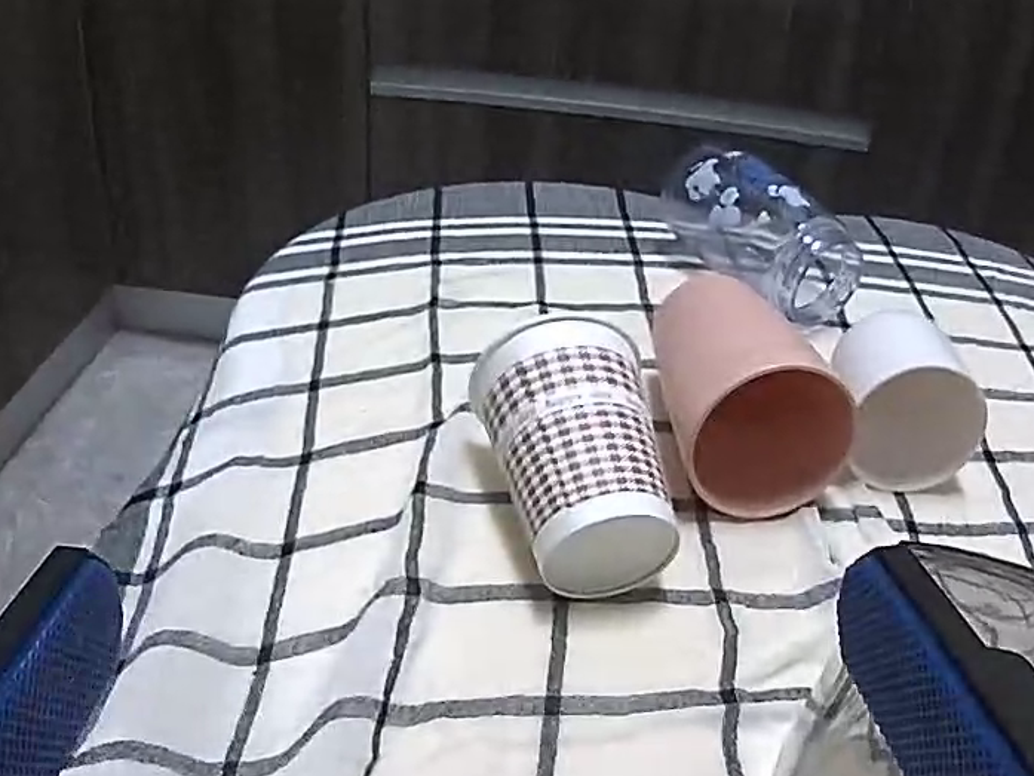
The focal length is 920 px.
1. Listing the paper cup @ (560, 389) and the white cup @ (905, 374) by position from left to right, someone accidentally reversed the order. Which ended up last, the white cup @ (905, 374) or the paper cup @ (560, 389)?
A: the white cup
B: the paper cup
B
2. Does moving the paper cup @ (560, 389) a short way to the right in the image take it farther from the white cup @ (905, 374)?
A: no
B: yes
A
